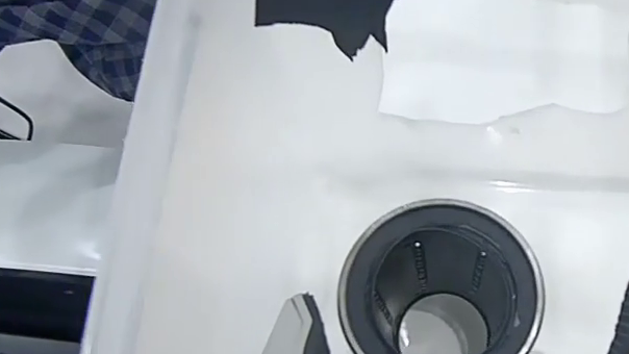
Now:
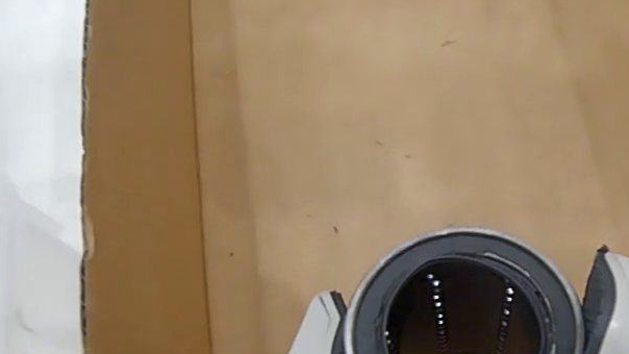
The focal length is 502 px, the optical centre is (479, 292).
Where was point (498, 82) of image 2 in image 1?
out of view
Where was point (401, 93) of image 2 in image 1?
out of view
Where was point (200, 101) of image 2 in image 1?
out of view
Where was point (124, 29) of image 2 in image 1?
out of view
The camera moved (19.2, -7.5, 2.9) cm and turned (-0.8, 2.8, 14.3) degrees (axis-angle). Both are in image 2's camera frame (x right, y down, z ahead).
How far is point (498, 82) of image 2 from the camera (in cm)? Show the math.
In image 1: out of view, so can't triangulate
Depth by eye ≈ 21.3 cm
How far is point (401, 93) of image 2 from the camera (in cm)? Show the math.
In image 1: out of view, so can't triangulate
Depth by eye ≈ 21.0 cm
